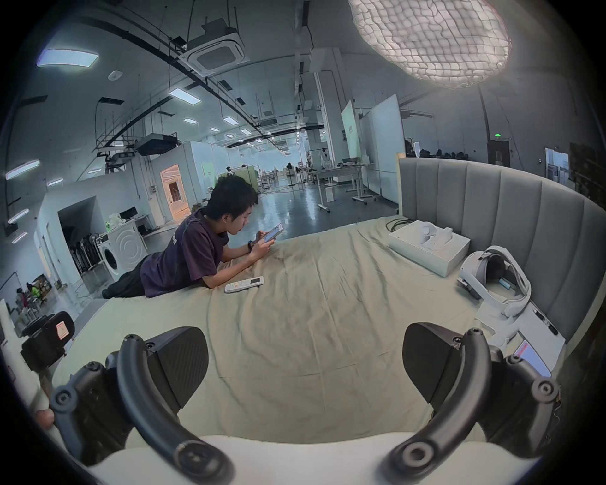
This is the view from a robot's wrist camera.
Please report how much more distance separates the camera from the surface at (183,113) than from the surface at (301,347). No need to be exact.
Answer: 4170 millimeters
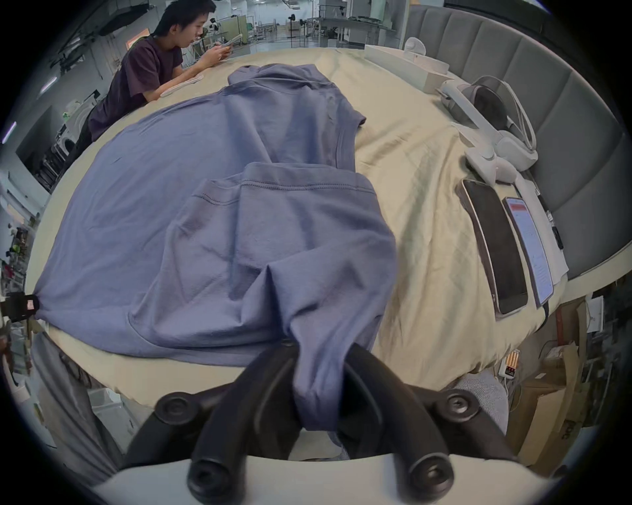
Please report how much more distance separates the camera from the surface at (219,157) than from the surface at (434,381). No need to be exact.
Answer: 74 millimeters
